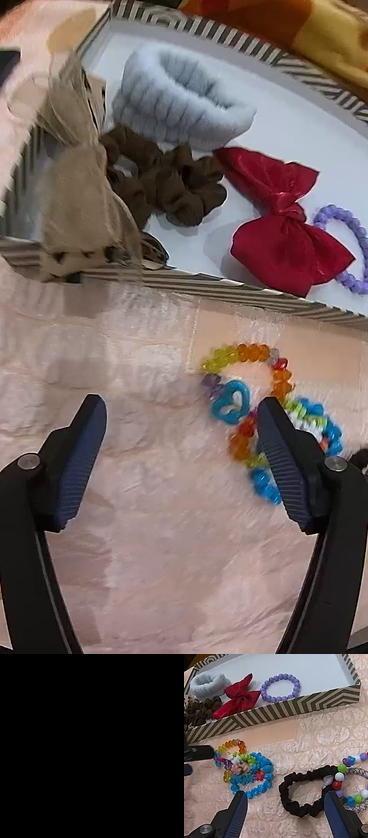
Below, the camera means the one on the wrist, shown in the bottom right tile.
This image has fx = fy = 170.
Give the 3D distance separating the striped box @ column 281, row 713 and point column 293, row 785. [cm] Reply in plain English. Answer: Between the striped box @ column 281, row 713 and point column 293, row 785, the distance is 9.9 cm.
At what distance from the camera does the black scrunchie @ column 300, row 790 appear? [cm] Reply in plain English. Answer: In camera coordinates, the black scrunchie @ column 300, row 790 has a depth of 19.0 cm.
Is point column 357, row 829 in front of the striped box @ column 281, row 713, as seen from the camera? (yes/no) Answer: yes
